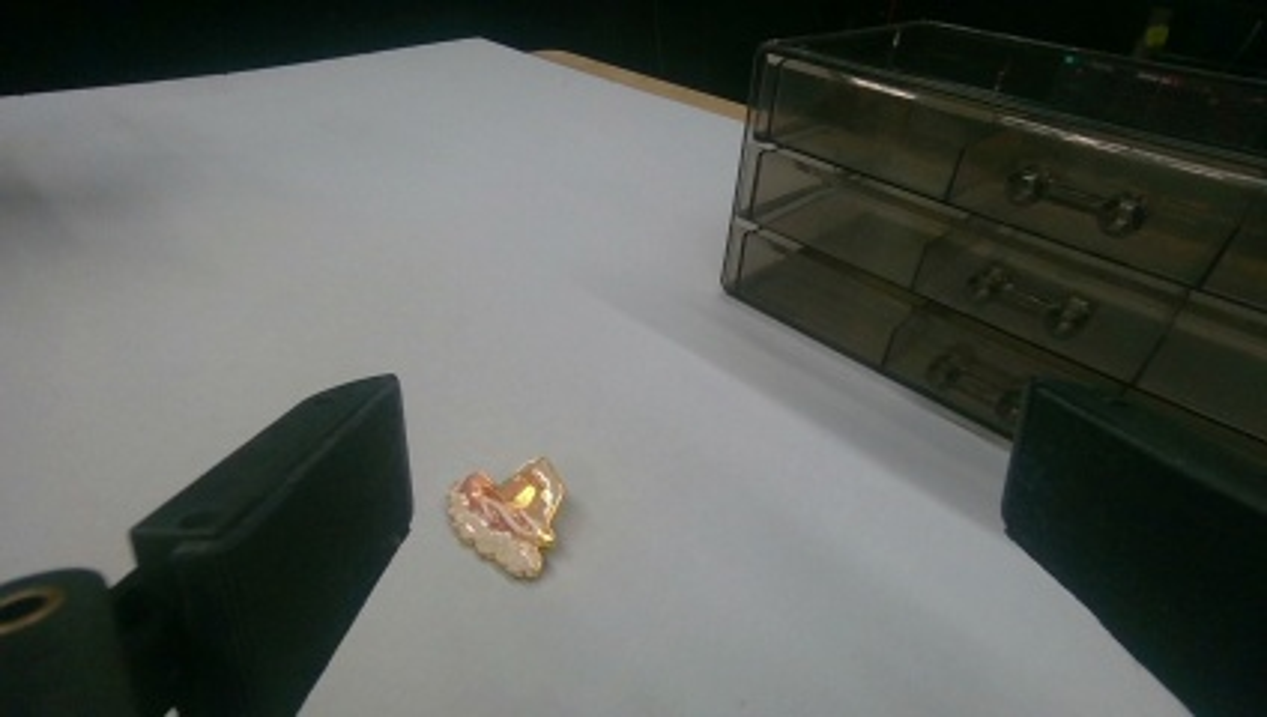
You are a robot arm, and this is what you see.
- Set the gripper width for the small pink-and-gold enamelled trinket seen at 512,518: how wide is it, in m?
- around 0.029 m
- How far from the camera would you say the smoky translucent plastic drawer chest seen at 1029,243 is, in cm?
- around 19.6 cm
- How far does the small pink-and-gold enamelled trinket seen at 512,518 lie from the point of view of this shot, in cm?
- around 17.6 cm
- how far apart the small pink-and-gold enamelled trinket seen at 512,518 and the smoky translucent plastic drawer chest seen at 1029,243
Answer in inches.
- around 6.8 in
